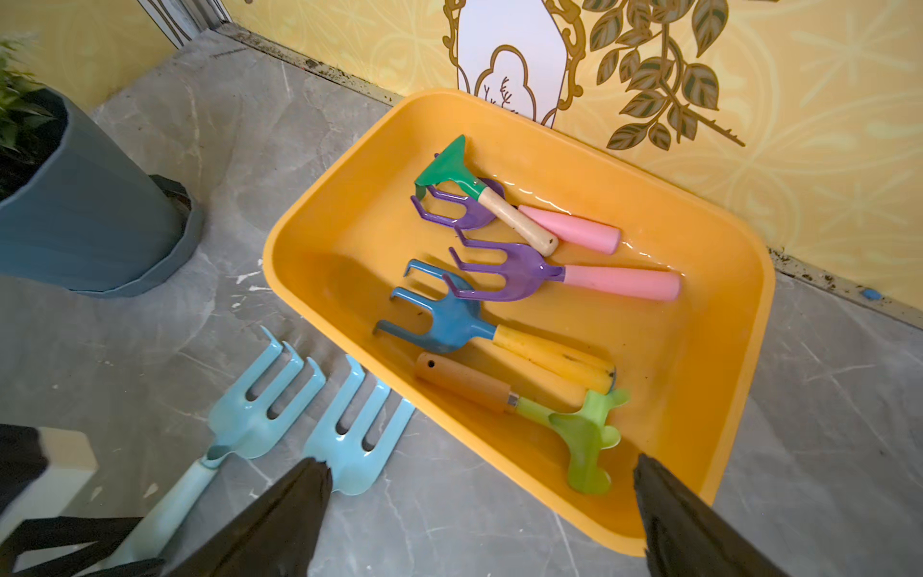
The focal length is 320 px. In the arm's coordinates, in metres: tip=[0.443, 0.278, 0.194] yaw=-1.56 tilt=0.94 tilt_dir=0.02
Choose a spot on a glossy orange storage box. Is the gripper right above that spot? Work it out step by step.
Glossy orange storage box: pixel (350, 209)
Where the gripper would land: (476, 473)
Offset right in the image ≈ -0.125 m
Offset up in the image ≈ 0.216 m
Image right, in the arm's axes = (cos(yaw), sin(yaw)) = (cos(-1.56), sin(-1.56)) = (0.011, -1.000)
Image up, in the arm's axes = (-sin(yaw), cos(yaw)) = (1.000, 0.011)
Move = offset right × image right + offset up × image up = -0.125 × (0.011, -1.000) + 0.216 × (1.000, 0.011) = (0.215, 0.127) m
Target = tip + move = (0.443, 0.278) + (0.215, 0.127) = (0.658, 0.405) m
Length of the move = √(0.215² + 0.127²) = 0.250 m
Lined up (within 0.02 m)? 0.250 ≥ 0.02, so no
